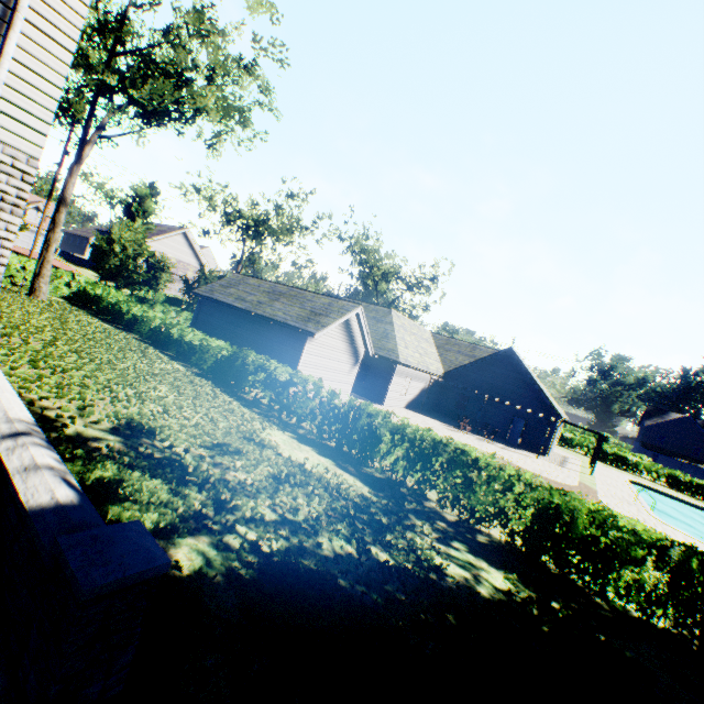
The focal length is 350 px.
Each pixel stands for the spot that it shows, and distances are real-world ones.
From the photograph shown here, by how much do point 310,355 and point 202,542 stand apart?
1414cm

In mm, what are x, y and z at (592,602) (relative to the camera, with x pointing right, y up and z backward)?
(5089, -5299, -7453)

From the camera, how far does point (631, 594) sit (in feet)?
25.3

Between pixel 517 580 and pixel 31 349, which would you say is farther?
pixel 31 349

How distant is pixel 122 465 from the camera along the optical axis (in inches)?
180

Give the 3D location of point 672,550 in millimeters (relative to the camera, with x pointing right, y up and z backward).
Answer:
(6366, -3942, -6988)

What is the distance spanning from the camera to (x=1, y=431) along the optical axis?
3084mm

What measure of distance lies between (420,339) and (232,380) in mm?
23234

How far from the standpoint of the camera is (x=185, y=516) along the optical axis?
4.12 meters

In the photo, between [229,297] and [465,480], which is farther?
[229,297]

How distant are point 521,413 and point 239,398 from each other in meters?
25.0

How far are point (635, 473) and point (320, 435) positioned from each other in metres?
44.5

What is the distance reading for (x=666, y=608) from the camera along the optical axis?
745 centimetres

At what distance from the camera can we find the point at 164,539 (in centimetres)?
370

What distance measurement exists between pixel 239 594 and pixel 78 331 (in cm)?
1287

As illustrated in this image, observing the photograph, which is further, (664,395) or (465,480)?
(664,395)

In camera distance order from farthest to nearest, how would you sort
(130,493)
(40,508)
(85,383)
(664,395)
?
(664,395)
(85,383)
(130,493)
(40,508)

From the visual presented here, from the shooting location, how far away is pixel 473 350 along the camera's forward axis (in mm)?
36812

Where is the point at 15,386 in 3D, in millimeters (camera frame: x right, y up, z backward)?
(-5579, -575, -5844)

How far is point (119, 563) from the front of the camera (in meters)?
1.89

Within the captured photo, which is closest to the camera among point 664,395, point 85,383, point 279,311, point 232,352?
point 85,383

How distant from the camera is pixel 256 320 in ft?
64.6

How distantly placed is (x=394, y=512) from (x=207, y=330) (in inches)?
703
